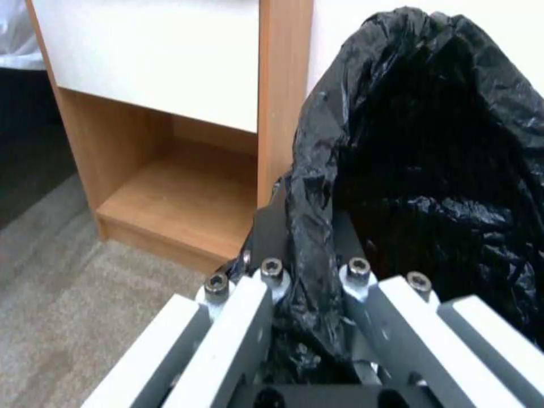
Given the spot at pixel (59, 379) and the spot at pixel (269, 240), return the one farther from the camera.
the spot at pixel (59, 379)
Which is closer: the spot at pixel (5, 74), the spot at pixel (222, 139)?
the spot at pixel (5, 74)
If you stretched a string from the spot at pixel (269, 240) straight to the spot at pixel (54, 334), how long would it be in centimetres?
55.7 cm
